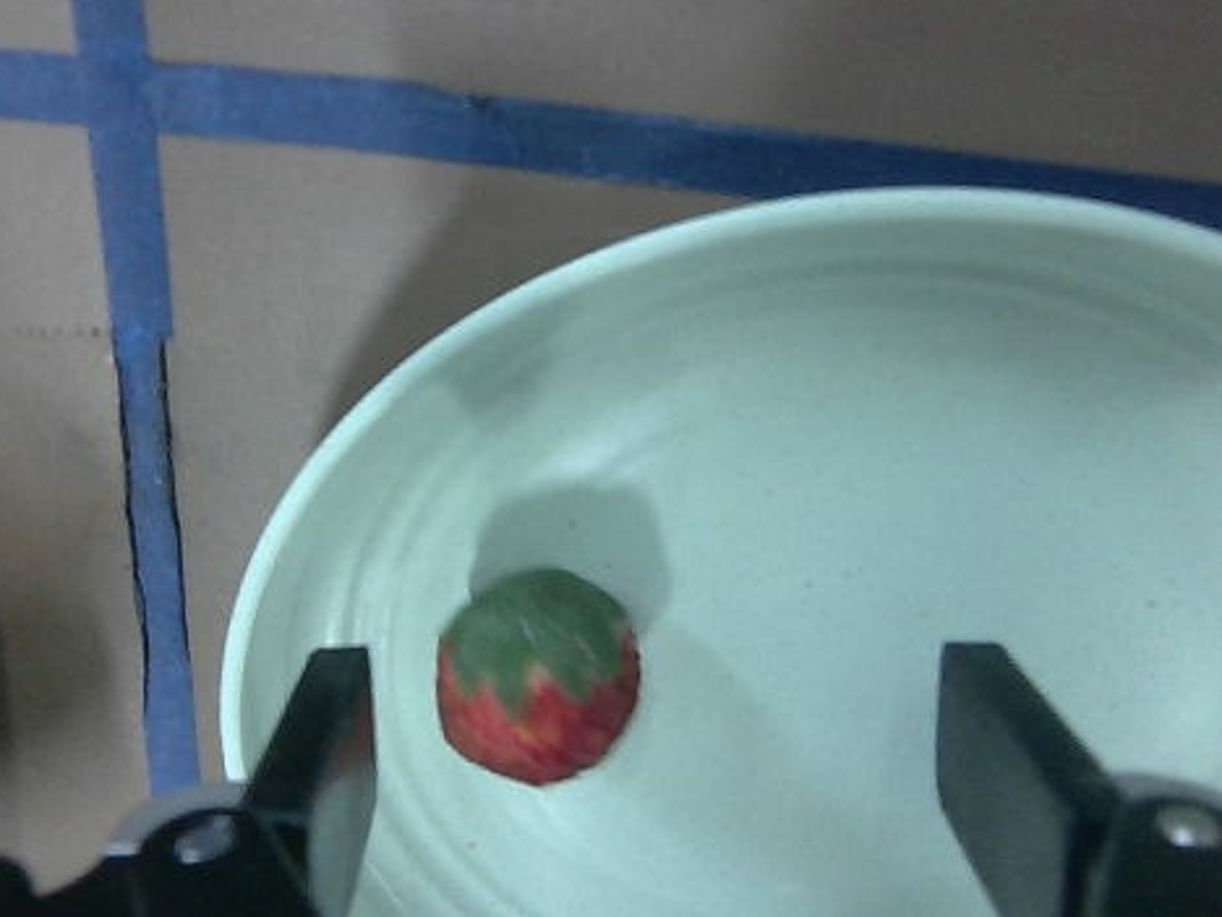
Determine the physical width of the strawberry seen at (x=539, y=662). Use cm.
3.0 centimetres

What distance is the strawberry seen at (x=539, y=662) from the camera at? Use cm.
17.2 centimetres

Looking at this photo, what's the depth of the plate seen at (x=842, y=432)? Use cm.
17.4 centimetres

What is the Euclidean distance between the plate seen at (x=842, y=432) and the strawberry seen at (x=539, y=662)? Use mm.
54 millimetres

